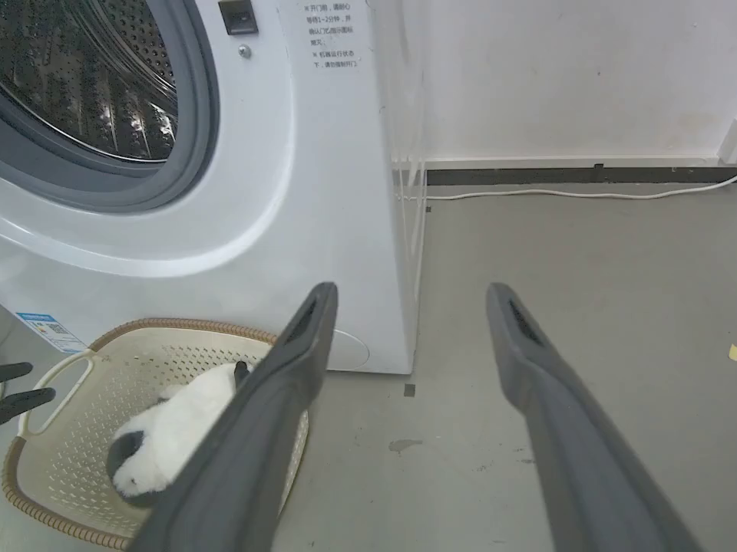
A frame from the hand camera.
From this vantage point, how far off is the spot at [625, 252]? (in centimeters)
67.9 cm
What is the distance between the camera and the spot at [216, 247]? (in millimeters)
431 mm
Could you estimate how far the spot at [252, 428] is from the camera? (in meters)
0.069 m
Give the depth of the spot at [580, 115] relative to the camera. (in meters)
0.731 m
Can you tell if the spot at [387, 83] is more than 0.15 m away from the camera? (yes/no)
Yes
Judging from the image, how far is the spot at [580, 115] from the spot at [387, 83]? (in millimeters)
655 mm
